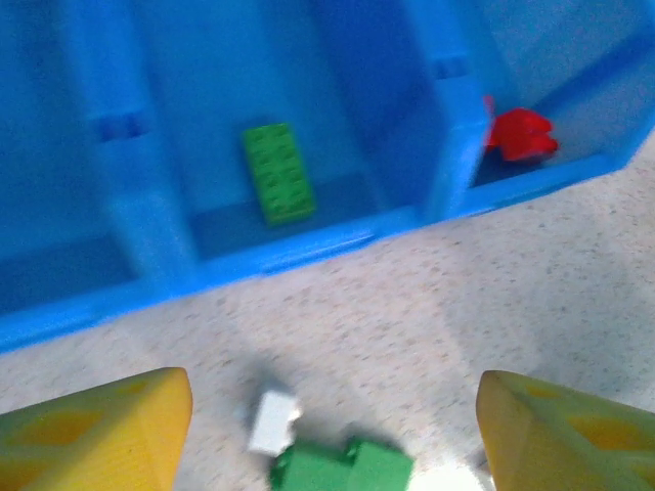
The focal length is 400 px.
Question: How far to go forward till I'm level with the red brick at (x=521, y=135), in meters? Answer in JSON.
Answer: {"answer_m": 0.212}

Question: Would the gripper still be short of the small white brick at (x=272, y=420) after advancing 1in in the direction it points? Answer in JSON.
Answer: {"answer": true}

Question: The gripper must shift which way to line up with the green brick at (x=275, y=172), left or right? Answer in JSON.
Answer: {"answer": "left"}

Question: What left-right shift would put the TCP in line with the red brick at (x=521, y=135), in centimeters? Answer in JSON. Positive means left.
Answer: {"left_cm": -12.8}

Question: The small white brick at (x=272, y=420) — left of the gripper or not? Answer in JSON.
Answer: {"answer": true}

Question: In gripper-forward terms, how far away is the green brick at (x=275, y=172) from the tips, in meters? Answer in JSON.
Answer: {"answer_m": 0.183}

